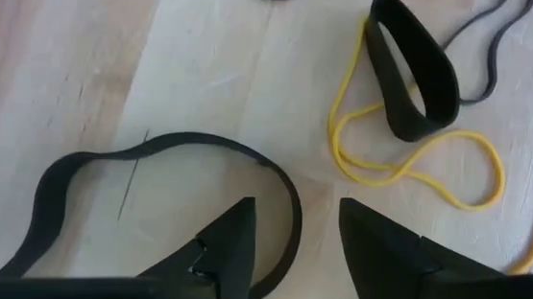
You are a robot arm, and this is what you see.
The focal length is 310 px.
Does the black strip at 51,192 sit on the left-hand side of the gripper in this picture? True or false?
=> True.
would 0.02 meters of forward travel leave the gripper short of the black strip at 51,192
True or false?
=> False.
